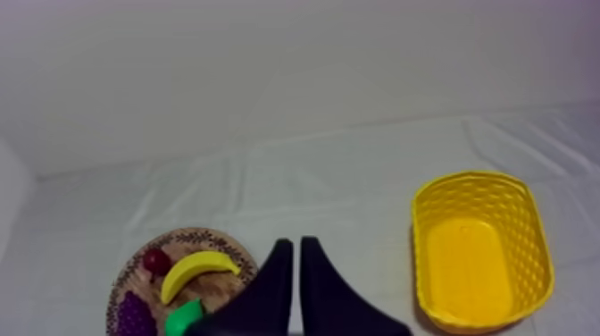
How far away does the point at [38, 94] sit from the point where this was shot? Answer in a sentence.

The camera is separated from the point at [38, 94] by 63.0 cm.

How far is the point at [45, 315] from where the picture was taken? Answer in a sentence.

The point at [45, 315] has a depth from the camera of 53.0 cm.

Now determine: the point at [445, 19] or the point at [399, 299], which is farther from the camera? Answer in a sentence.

Comparing how far the point at [445, 19] and the point at [399, 299] are from the camera, the farther is the point at [445, 19].

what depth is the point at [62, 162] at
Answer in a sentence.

The point at [62, 162] appears at a camera distance of 79.0 cm.

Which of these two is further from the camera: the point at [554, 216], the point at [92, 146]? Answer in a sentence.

Between the point at [554, 216] and the point at [92, 146], the greater distance from the camera belongs to the point at [92, 146].

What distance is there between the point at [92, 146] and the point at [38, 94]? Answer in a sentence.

A straight line from the point at [92, 146] to the point at [38, 94] would be 19.7 cm long.

